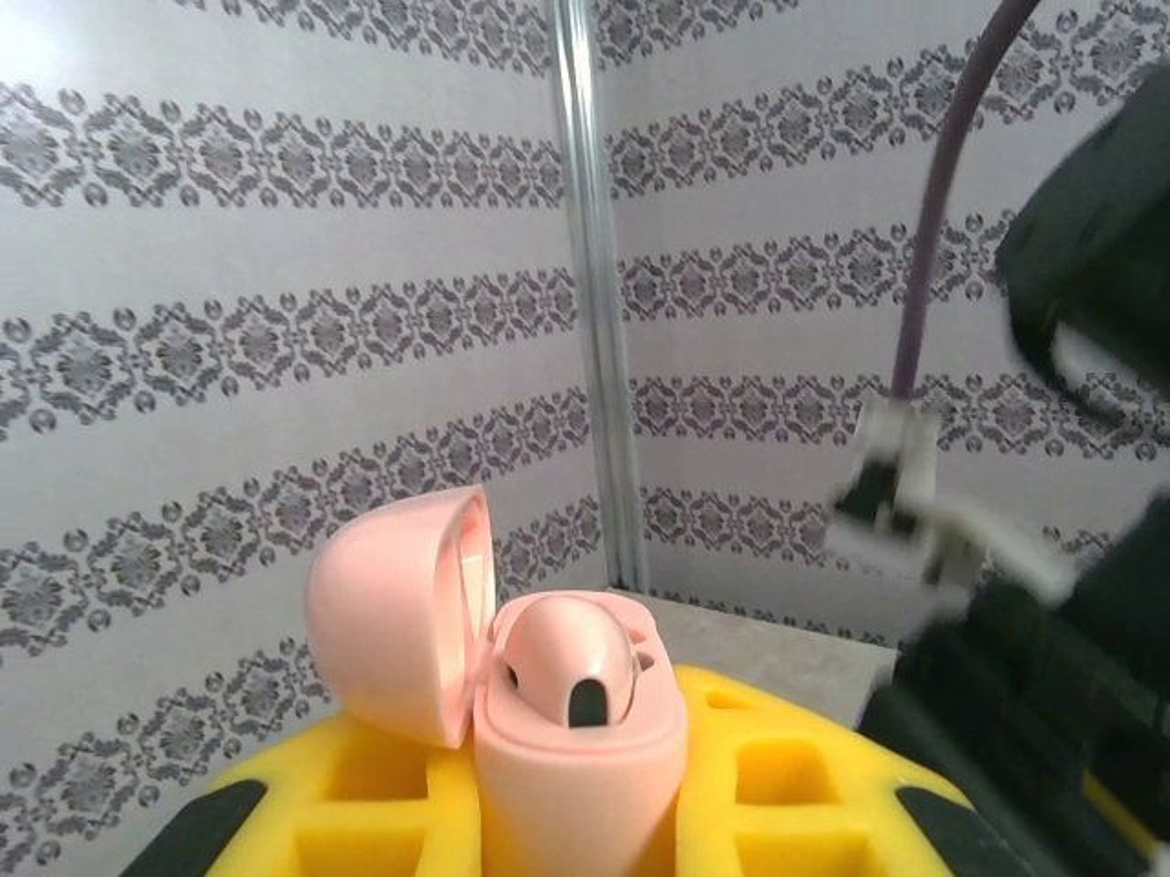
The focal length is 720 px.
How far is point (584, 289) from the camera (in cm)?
82.7
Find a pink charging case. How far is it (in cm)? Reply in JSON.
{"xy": [412, 647], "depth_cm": 6.4}
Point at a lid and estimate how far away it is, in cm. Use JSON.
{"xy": [399, 603], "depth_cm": 6.4}
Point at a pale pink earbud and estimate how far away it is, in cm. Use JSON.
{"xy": [571, 658], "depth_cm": 6.6}
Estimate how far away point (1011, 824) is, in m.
0.156
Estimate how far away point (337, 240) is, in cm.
59.3
